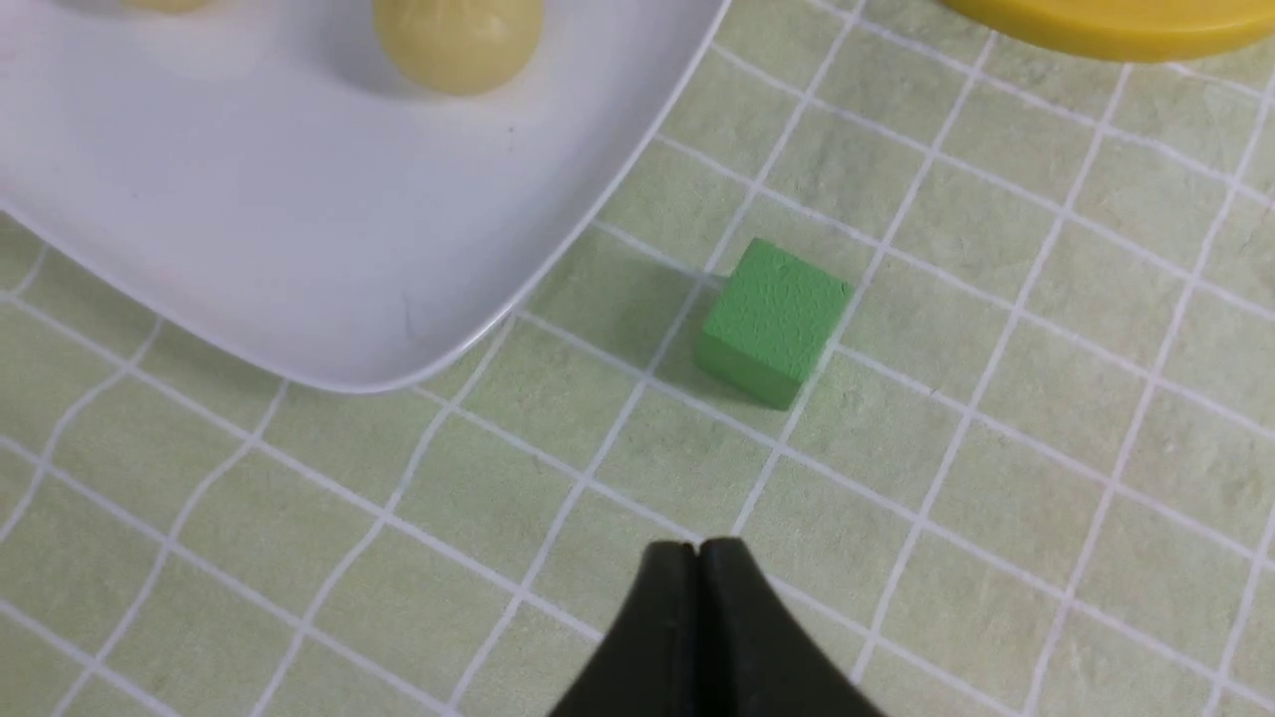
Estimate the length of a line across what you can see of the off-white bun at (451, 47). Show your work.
Actual size: about 4.9 cm
Edge pixels: (382, 47), (535, 47)
Apparent size = 535 - 382 = 153 px
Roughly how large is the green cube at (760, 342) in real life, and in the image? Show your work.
Actual size: about 4.4 cm
Edge pixels: (738, 387), (803, 261)
Apparent size = sqrt((803 - 738)^2 + (387 - 261)^2) = 142 px
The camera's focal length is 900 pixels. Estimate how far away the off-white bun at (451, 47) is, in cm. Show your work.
Distance from the camera = focal length * actual size / apparent size = 900 * 4.9 / 153 = 28.8 cm
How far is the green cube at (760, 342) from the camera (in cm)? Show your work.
Distance from the camera = focal length * actual size / apparent size = 900 * 4.4 / 142 = 27.9 cm
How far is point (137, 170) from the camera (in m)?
0.308
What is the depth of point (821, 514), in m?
0.281
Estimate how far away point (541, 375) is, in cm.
29.2
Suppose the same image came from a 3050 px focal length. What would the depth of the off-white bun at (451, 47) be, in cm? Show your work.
Distance from the camera = focal length * actual size / apparent size = 3050 * 4.9 / 153 = 97.7 cm
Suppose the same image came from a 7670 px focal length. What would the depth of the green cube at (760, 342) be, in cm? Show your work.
Distance from the camera = focal length * actual size / apparent size = 7670 * 4.4 / 142 = 237.7 cm
